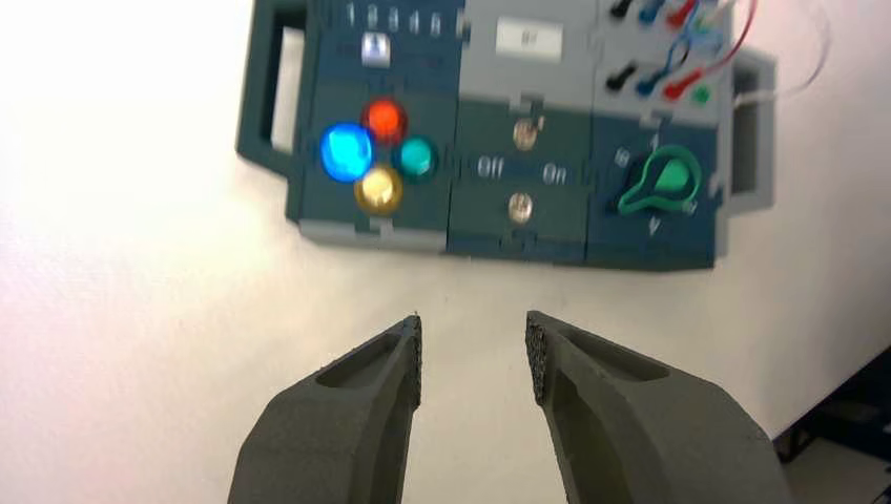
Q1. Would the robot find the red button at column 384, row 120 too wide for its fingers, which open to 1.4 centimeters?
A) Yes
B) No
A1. A)

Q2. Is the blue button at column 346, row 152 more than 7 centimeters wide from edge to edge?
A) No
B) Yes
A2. A)

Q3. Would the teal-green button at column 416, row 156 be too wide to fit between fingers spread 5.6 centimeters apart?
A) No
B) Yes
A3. A)

